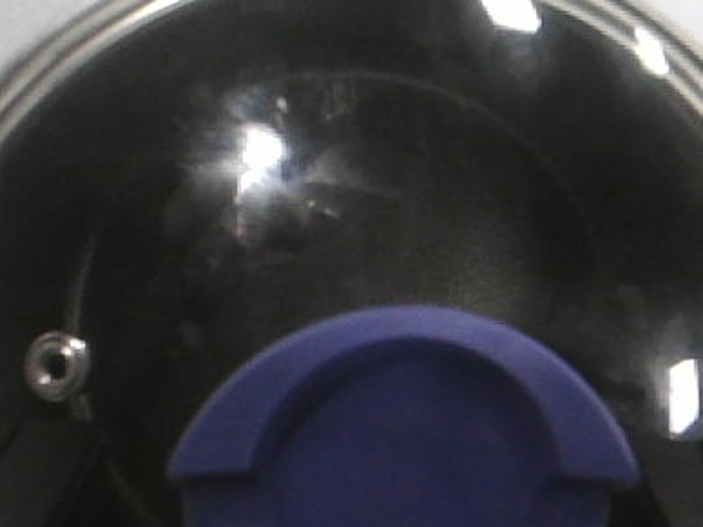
Looking at this photo, is pixel 278,57 or pixel 44,426 farther from where the picture was taken?
pixel 278,57
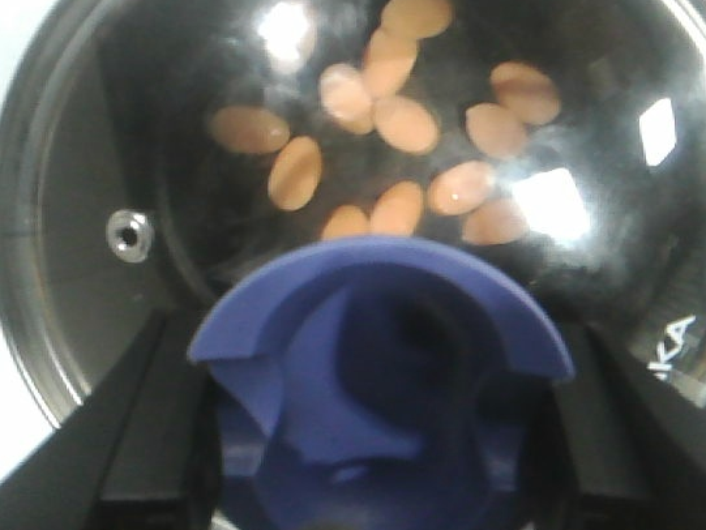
Looking at this photo, is pixel 546,111 or pixel 482,319 farther from where the picture was taken?
pixel 546,111
